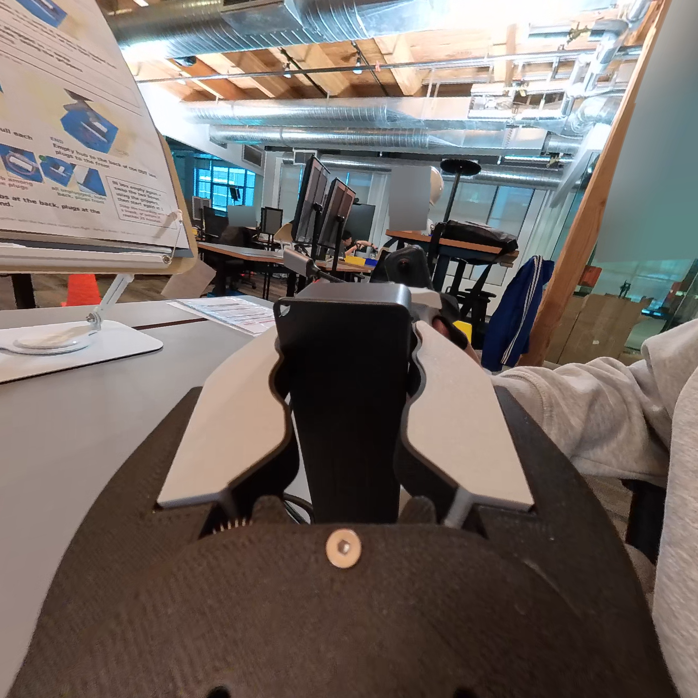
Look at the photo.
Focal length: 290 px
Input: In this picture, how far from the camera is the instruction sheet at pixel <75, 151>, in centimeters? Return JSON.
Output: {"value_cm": 34.0}
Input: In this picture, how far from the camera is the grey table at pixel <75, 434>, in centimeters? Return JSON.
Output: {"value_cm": 26.4}
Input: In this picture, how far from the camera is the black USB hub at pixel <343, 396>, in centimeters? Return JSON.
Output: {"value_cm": 11.2}
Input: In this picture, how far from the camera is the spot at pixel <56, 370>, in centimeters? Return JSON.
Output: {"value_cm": 35.2}
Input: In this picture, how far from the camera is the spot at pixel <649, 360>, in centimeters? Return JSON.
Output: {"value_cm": 28.9}
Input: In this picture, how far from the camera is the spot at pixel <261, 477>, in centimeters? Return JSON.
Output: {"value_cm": 6.8}
